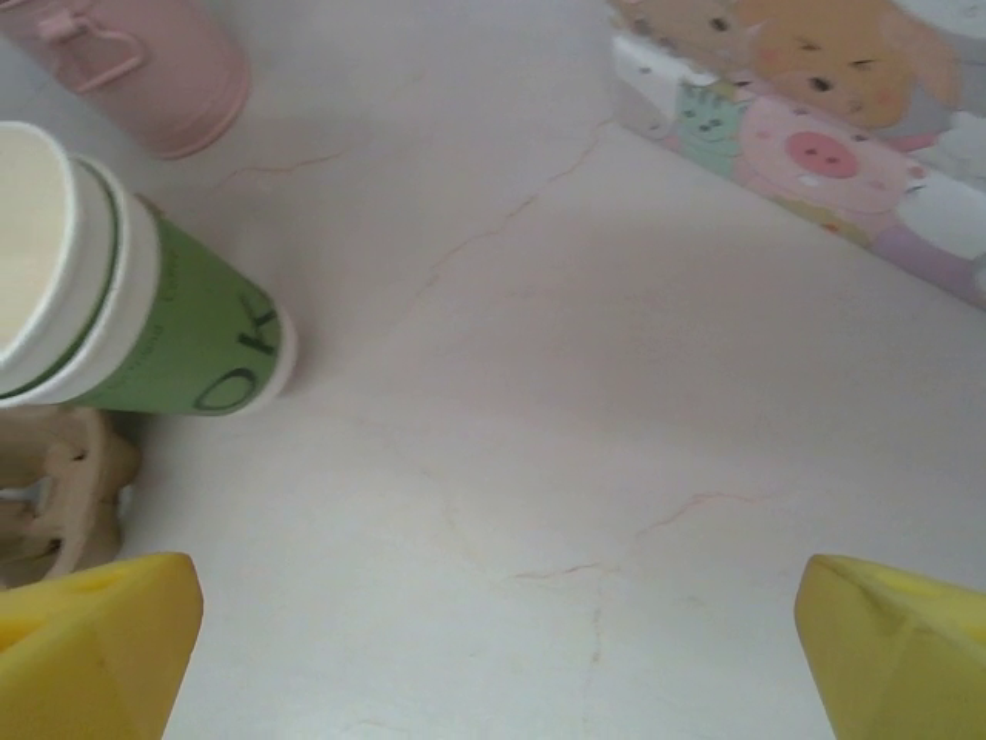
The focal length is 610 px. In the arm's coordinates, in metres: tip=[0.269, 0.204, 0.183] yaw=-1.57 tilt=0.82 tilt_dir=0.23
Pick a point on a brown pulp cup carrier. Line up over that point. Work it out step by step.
Brown pulp cup carrier: pixel (63, 447)
Where the gripper would land: (594, 578)
Offset right in the image ≈ -0.281 m
Offset up in the image ≈ 0.064 m
Image right, in the arm's axes = (cos(yaw), sin(yaw)) = (cos(-1.57), sin(-1.57)) = (0.001, -1.000)
Image up, in the arm's axes = (-sin(yaw), cos(yaw)) = (1.000, 0.001)
Move = offset right · image right + offset up · image up = -0.281 · (0.001, -1.000) + 0.064 · (1.000, 0.001) = (0.064, 0.281) m
Goal = tip + move = (0.269, 0.204) + (0.064, 0.281) = (0.333, 0.485) m
Length of the move = √(0.064² + 0.281²) = 0.288 m
Lined up already (within 0.02 m)? 0.288 ≥ 0.02, so no
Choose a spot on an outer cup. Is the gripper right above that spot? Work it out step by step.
Outer cup: pixel (187, 338)
Where the gripper would land: (594, 578)
Offset right in the image ≈ -0.131 m
Offset up in the image ≈ 0.080 m
Image right, in the arm's axes = (cos(yaw), sin(yaw)) = (cos(-1.57), sin(-1.57)) = (0.001, -1.000)
Image up, in the arm's axes = (-sin(yaw), cos(yaw)) = (1.000, 0.001)
Move = offset right · image right + offset up · image up = -0.131 · (0.001, -1.000) + 0.080 · (1.000, 0.001) = (0.080, 0.131) m
Goal = tip + move = (0.269, 0.204) + (0.080, 0.131) = (0.349, 0.335) m
Length of the move = √(0.080² + 0.131²) = 0.153 m
Lined up (within 0.02 m)? 0.153 ≥ 0.02, so no
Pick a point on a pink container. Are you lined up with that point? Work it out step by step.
Pink container: pixel (151, 62)
Where the gripper would land: (594, 578)
Offset right in the image ≈ -0.218 m
Offset up in the image ≈ 0.262 m
Image right, in the arm's axes = (cos(yaw), sin(yaw)) = (cos(-1.57), sin(-1.57)) = (0.001, -1.000)
Image up, in the arm's axes = (-sin(yaw), cos(yaw)) = (1.000, 0.001)
Move = offset right · image right + offset up · image up = -0.218 · (0.001, -1.000) + 0.262 · (1.000, 0.001) = (0.262, 0.218) m
Goal = tip + move = (0.269, 0.204) + (0.262, 0.218) = (0.531, 0.422) m
Length of the move = √(0.262² + 0.218²) = 0.341 m
Lined up (within 0.02 m)? 0.341 ≥ 0.02, so no
